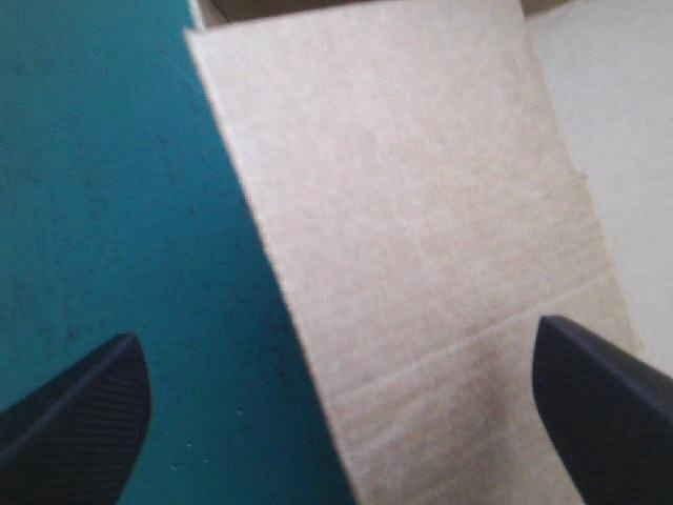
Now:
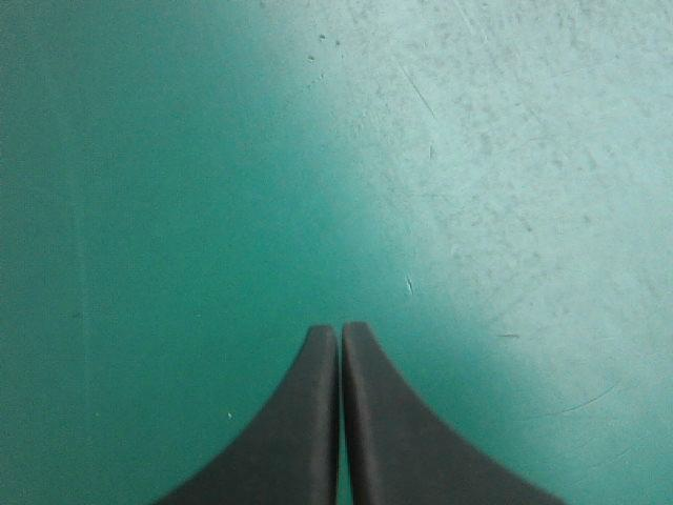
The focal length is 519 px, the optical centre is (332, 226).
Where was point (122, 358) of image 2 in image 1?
out of view
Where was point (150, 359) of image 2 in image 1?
out of view
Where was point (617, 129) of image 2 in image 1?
out of view
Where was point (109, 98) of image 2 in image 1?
out of view
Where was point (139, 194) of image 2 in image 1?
out of view
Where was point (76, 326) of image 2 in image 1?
out of view
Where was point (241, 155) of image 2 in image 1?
out of view
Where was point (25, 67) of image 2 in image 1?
out of view
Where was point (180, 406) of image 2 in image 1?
out of view
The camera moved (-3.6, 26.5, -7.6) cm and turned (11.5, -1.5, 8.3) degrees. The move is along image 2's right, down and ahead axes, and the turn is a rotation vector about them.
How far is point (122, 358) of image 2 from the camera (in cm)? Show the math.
Match in image 1: out of view, so can't triangulate
Depth by eye ≈ 29.2 cm
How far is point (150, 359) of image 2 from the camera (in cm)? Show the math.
Match in image 1: out of view, so can't triangulate
Depth by eye ≈ 28.7 cm
